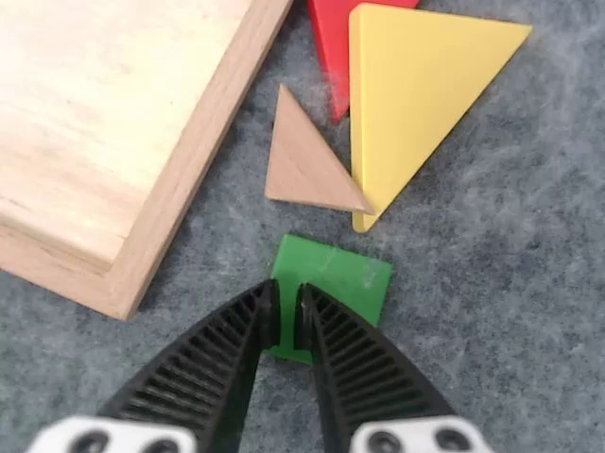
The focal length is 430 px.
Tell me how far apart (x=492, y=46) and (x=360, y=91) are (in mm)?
51

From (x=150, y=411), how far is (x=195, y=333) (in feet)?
0.077

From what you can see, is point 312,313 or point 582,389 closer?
point 312,313

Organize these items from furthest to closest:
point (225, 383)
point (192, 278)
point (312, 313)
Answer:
point (192, 278), point (312, 313), point (225, 383)

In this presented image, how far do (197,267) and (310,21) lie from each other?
9.1cm

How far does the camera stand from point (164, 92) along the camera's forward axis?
135 mm

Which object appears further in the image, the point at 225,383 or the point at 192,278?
the point at 192,278

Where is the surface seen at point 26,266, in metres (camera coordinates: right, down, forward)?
(-0.082, 0.011, 0.123)

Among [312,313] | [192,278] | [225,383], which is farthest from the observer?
[192,278]

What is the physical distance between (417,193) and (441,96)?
0.032m

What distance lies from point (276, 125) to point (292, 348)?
0.068m

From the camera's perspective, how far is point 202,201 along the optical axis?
135mm

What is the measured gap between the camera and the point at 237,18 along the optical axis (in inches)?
5.43

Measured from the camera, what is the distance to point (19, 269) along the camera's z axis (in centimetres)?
12.2

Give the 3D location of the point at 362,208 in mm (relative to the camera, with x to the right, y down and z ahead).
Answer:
(16, -6, 129)

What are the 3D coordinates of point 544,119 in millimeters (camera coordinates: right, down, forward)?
(84, -39, 154)

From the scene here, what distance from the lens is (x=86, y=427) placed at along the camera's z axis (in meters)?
0.070

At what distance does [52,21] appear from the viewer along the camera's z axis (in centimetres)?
13.2

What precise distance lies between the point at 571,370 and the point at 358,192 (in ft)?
0.319

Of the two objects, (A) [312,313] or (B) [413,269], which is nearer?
(A) [312,313]

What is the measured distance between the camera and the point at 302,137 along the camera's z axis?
0.130 meters

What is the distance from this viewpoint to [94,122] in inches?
5.19

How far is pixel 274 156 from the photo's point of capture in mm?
129
